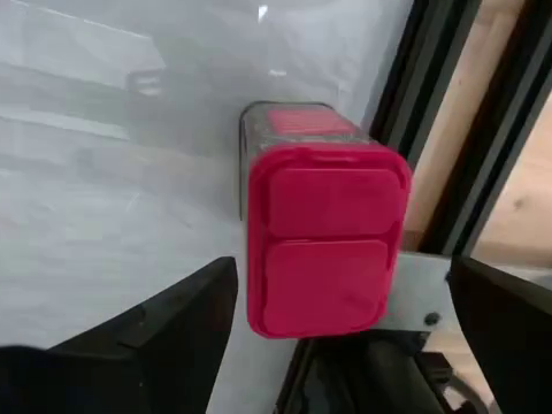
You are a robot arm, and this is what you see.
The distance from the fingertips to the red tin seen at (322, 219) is 0.7 inches.
